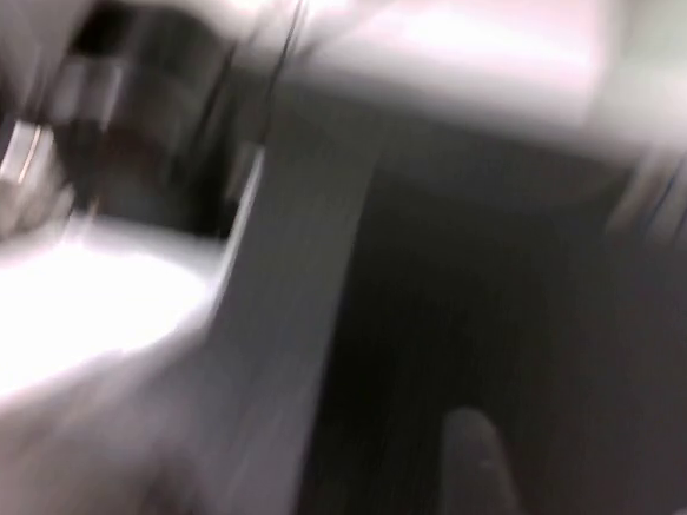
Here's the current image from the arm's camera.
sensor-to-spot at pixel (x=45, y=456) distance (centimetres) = 39.1
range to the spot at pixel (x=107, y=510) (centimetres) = 38.1
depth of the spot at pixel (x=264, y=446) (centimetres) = 39.7
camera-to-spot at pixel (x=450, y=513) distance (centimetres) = 8.3
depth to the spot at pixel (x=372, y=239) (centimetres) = 44.3
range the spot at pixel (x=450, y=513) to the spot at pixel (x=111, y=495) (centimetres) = 34.7
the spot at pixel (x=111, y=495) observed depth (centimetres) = 38.5
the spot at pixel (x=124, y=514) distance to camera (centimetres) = 38.0
